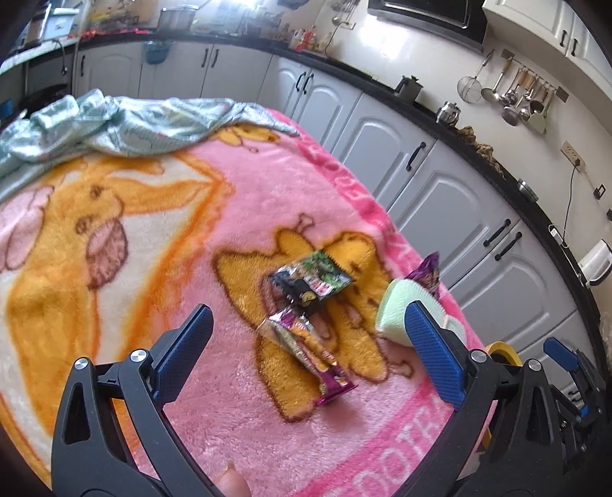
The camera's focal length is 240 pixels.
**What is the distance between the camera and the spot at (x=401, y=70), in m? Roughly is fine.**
Close to 1.13 m.

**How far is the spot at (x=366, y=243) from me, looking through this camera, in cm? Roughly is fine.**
Maybe 29 cm.

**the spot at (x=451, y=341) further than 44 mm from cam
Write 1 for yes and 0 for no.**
1

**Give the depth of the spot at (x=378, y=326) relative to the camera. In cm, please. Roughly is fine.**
20 cm from the camera.

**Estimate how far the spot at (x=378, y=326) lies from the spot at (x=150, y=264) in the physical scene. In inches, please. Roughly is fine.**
My estimate is 9 in.

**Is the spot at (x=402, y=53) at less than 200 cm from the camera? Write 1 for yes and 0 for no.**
1

